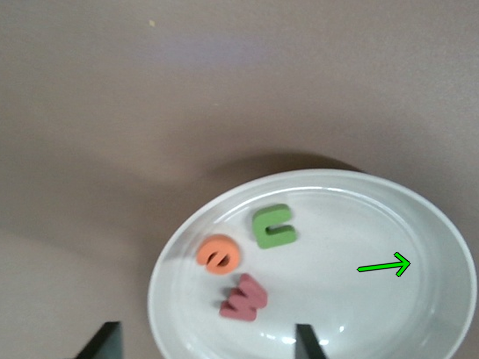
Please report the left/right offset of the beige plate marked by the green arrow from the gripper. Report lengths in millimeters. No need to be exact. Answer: Right 120 mm.
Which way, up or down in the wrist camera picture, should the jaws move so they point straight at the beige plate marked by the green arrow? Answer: Up.
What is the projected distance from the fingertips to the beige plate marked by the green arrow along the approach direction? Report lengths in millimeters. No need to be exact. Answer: ~49 mm.
